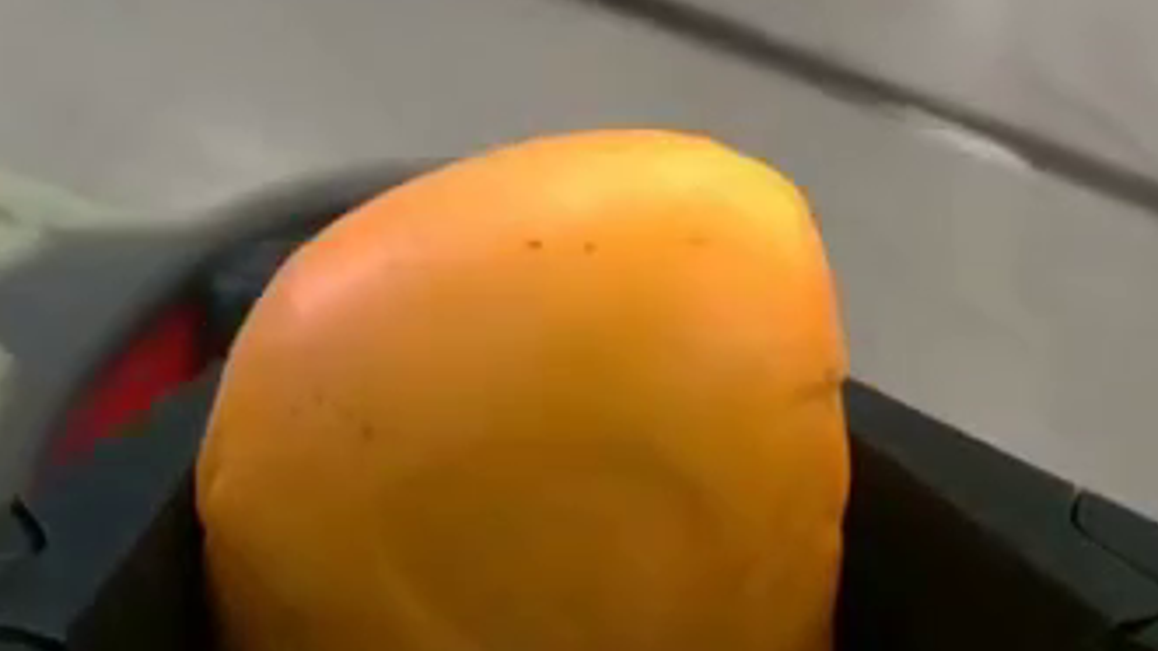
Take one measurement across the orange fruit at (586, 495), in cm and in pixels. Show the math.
Real size ≈ 4.6 cm
Edge pixels: (197, 495), (844, 495)
Size in pixels = 844 - 197 = 647 px
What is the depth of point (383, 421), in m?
0.075
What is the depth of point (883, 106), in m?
1.856
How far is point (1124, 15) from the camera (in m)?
2.145
